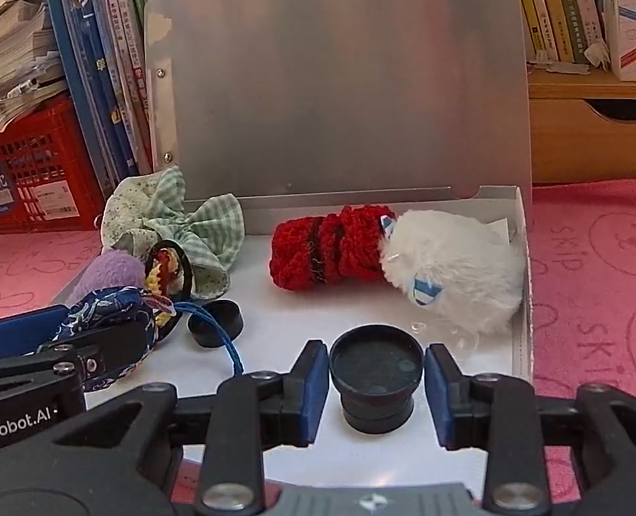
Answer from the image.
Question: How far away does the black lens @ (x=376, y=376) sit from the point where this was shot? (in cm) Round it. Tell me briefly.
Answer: I'd estimate 15 cm.

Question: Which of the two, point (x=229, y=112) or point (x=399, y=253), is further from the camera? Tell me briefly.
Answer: Point (x=229, y=112).

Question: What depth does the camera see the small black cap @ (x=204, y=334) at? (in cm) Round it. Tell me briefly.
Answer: I'd say 28 cm.

